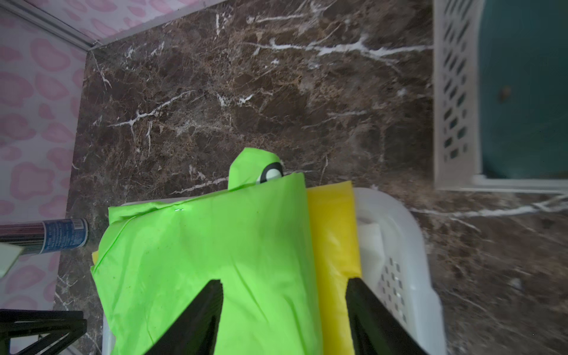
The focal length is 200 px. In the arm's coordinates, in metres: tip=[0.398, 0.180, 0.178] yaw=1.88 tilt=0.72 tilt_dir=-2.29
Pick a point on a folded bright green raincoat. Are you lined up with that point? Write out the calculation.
Folded bright green raincoat: at (215, 251)
Where the gripper would land if it went straight down: (302, 273)
Offset right in the image ≈ -0.064 m
Offset up in the image ≈ 0.007 m
Image right, in the arm's axes = (cos(yaw), sin(yaw)) = (cos(1.88), sin(1.88)) = (-0.304, 0.953)
Image up, in the arm's axes = (-sin(yaw), cos(yaw)) = (-0.953, -0.304)
Move = offset right * image right + offset up * image up = -0.064 * (-0.304, 0.953) + 0.007 * (-0.953, -0.304) = (0.013, -0.063) m
Target = tip + move = (0.398, 0.180) + (0.013, -0.063) = (0.411, 0.117) m
Distance to move = sqrt(0.013^2 + (-0.063)^2) = 0.064 m
Lined up (within 0.02 m)? 0.064 >= 0.02, so no
